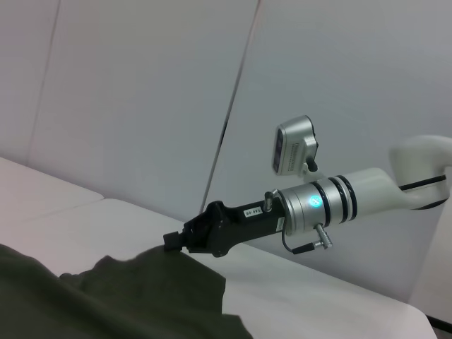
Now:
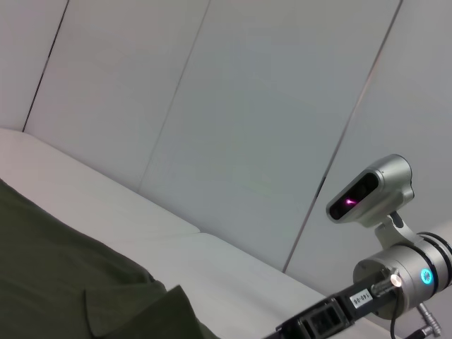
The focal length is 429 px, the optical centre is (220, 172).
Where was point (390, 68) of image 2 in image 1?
[278, 1]
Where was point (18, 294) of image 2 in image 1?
out of view
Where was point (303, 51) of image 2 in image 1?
out of view
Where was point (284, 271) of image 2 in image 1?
hidden
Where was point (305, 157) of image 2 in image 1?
[204, 106]
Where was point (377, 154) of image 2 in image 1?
[275, 94]
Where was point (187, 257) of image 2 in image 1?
[88, 230]
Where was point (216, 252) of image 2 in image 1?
[122, 218]
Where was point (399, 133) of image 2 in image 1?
[294, 70]
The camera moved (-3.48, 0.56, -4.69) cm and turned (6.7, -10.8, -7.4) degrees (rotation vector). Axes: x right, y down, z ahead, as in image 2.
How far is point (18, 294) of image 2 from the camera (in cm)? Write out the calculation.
Same point in image 1: out of view, so can't triangulate
Depth by eye ≈ 40.8 cm
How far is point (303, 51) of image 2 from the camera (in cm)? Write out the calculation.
Same point in image 1: out of view, so can't triangulate
Depth by eye ≈ 87.6 cm
